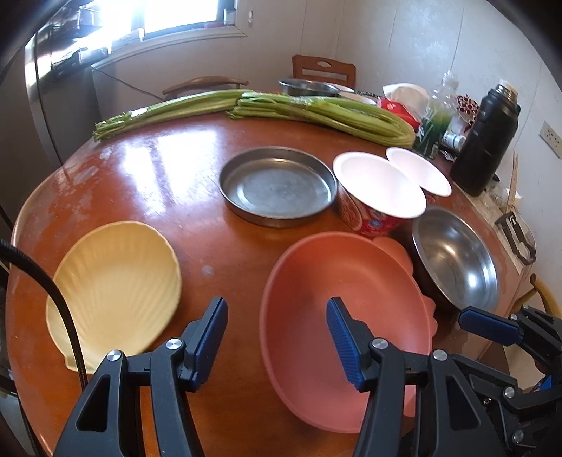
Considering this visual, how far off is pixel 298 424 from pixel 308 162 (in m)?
0.290

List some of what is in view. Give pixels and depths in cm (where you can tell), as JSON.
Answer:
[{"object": "yellow shell-shaped plate", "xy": [116, 281], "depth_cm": 15.4}, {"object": "pink plate", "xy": [310, 293], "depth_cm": 17.0}, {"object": "round wooden table", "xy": [168, 168], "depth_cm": 27.3}, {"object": "steel bowl", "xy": [456, 266], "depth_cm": 20.6}, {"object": "flat steel pan", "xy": [277, 186], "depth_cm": 25.8}, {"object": "black thermos", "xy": [484, 140]}]

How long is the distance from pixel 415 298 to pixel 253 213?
0.170 meters

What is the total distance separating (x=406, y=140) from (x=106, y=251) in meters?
0.534

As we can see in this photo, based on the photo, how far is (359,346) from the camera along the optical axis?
0.076 metres

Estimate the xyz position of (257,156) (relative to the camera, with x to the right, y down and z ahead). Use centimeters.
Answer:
(-2.9, -12.1, 27.4)

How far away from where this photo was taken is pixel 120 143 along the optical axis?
33.2 cm

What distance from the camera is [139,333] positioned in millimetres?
130

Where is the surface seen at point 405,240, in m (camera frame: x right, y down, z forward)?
(0.151, -0.006, 0.225)

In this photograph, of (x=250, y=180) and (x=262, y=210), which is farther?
(x=250, y=180)

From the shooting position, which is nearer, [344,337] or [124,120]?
[344,337]

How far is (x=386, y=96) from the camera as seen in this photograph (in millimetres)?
391

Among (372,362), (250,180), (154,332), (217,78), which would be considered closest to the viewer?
(372,362)

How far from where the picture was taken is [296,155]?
0.912ft

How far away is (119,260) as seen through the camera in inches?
6.39

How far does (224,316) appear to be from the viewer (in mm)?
104

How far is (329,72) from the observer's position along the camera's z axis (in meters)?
0.953

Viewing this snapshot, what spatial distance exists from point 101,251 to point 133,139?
0.321m
